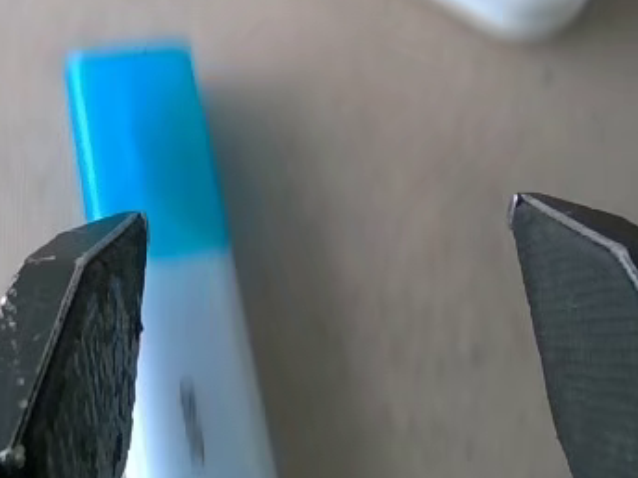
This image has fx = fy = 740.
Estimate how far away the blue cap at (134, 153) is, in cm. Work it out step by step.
Actual size ≈ 2.3 cm
Endpoints: (78, 165), (209, 139)
Size in pixels = √((209 − 78)² + (165 − 139)²) = 134 px
Depth = focal length × actual size ÷ size in pixels = 740 × 2.3 ÷ 134 = 12.7 cm
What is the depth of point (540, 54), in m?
0.16
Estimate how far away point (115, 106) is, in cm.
12.9
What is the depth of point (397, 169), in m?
0.15
